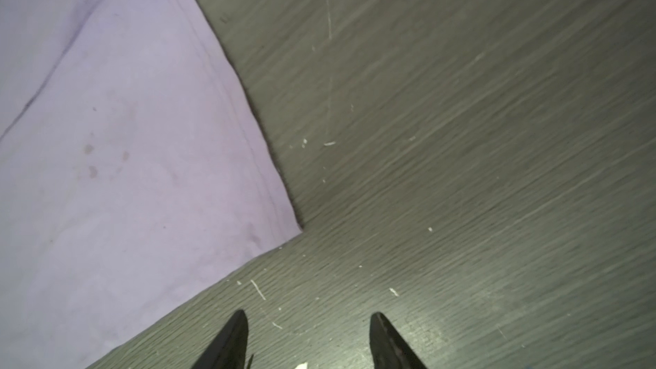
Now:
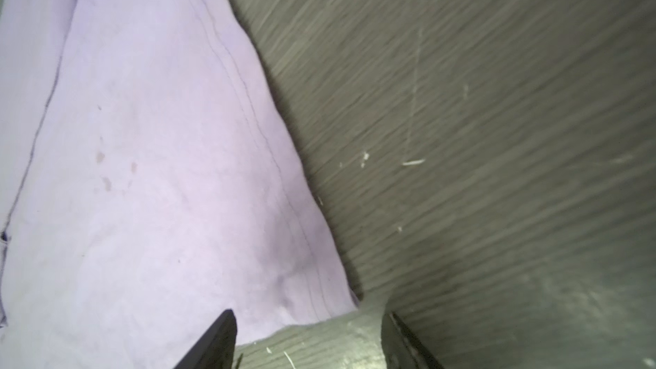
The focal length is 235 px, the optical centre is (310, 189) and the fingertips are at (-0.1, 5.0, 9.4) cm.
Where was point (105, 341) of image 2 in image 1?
[66, 325]
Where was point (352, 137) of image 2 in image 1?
[297, 130]
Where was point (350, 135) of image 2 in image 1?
[296, 130]
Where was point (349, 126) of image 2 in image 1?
[295, 124]
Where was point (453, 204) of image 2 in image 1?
[349, 164]
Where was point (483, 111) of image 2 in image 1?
[360, 117]
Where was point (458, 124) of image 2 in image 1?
[349, 123]
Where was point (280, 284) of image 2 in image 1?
[250, 227]
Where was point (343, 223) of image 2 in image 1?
[292, 181]
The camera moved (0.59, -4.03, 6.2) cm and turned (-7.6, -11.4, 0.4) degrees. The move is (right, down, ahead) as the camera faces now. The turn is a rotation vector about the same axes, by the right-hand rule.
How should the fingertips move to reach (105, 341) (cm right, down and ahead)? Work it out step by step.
Match in image 1: (66, 325)
Lens distortion: small
Without the rotation = (66, 325) rotated by (7.6, 11.4, -0.4) degrees = (158, 271)
Disparity in y = 271 − 341 = -70 px
Pixels from centre = 271 − 189 = 82 px
Depth = (focal length × move down − pixels from centre × move ahead) / disparity = (235 × (-4.03) − 82 × 6.2) / (-70) = (-947.05 − 508.4) / (-70) = -1455.45 / (-70) = 20.8 cm
Right of the camera ≈ -18.1 cm
Down from the camera ≈ 12.6 cm
Offset = (right, down, depth) − fingertips = (-18.1, 12.6, 20.8) − (-0.1, 5.0, 9.4) = (-18.0, 7.6, 11.4) cm
Would closing now pinch that exact spot? no
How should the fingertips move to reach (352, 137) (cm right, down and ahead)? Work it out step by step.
Match in image 1: (297, 130)
Lens distortion: small, but non-square pixels can throw off triangulation
Depth ≈ 9.5 cm
Right of the camera = (x − centre x) × depth / focal length = (352 − 310) × 9.5 / 235 = 1.7 cm
Down from the camera = (y − centre y) × depth / focal length = (137 − 189) × 9.5 / 235 = -2.1 cm
Offset = (right, down, depth) − fingertips = (1.7, -2.1, 9.5) − (-0.1, 5.0, 9.4) = (1.8, -7.1, 0.1) cm
Would closing now pinch that exact spot? no
